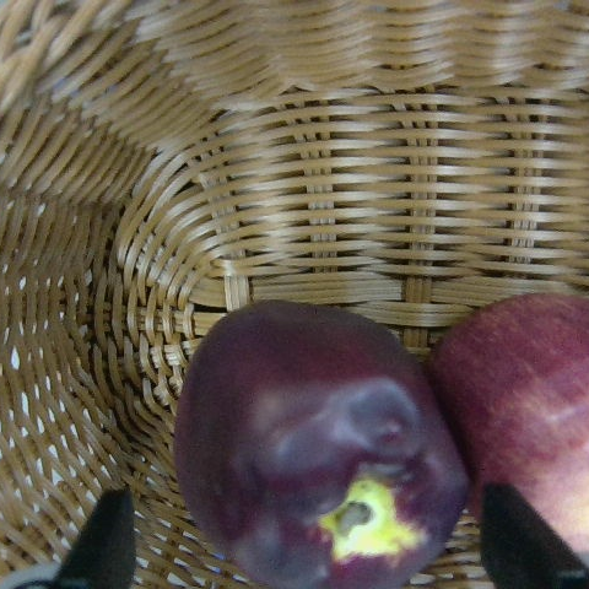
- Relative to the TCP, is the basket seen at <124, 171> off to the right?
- No.
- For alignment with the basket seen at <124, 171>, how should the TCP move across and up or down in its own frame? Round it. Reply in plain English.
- The sideways and vertical offset from the gripper's axis to the basket seen at <124, 171> is 6 cm to the left and 9 cm up.
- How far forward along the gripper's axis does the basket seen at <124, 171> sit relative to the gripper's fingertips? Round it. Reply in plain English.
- The fingertips would draw even with the basket seen at <124, 171> after a forward move of 4 cm.
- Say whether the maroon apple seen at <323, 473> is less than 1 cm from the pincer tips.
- No.
